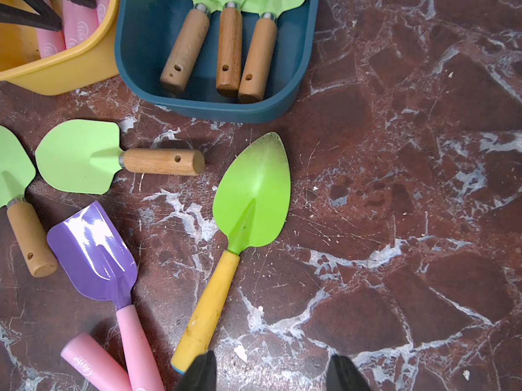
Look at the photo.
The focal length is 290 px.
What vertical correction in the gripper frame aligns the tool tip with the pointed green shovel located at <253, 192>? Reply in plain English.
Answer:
It's 3.1 cm down in the gripper's frame.
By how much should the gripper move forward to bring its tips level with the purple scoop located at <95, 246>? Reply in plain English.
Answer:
It's 17.4 cm.
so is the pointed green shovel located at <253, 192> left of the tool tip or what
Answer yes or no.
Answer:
yes
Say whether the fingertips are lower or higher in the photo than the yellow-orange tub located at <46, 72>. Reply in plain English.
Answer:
In the photo, the fingertips appear lower than the yellow-orange tub located at <46, 72>.
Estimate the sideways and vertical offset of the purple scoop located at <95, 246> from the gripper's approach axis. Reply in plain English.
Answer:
Move the gripper 17.4 cm left and 7.6 cm down.
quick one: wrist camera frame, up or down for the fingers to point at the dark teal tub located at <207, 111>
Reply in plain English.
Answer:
Go up.
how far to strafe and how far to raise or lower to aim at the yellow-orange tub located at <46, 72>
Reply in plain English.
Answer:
Slide 20.8 cm left and 6.9 cm up.
